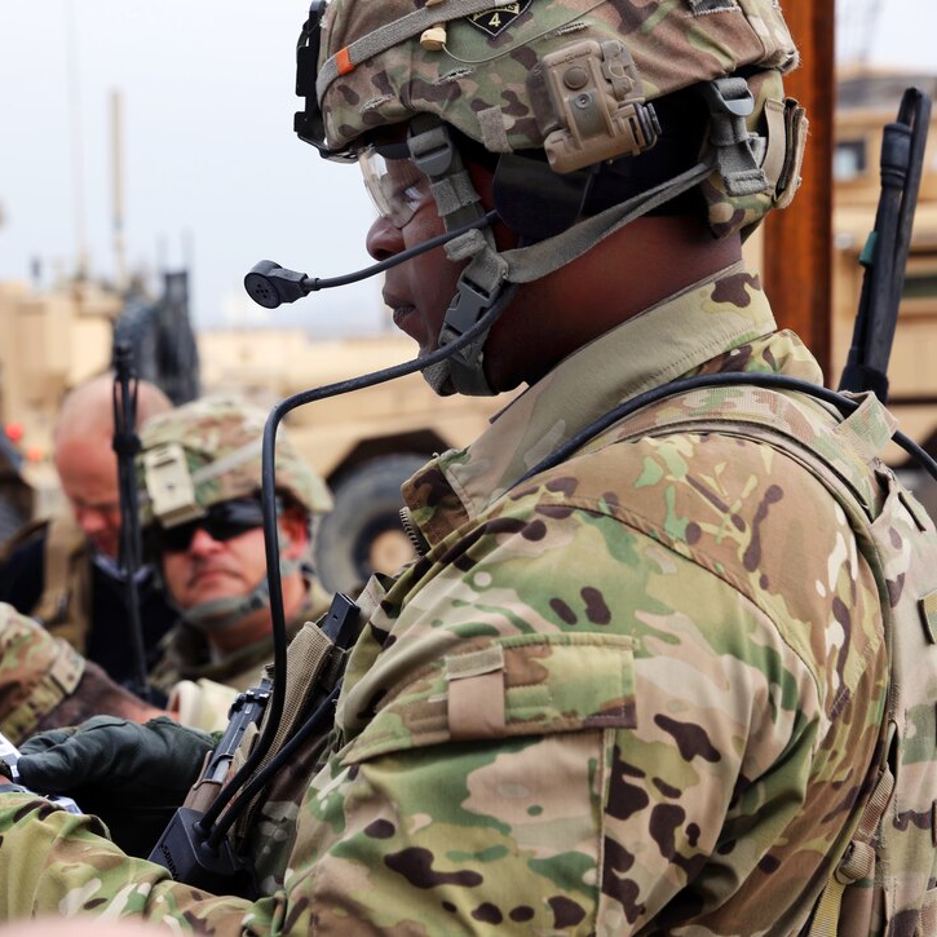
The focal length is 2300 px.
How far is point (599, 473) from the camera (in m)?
1.197
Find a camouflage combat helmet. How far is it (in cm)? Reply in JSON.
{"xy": [217, 476], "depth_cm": 240.9}
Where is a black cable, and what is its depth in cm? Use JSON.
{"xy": [270, 518], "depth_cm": 132.1}
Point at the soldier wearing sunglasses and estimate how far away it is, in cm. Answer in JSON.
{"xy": [189, 575], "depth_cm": 240.3}
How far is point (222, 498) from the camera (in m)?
2.400
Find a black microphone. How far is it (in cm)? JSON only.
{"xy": [300, 284], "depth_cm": 138.6}
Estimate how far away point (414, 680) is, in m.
1.173
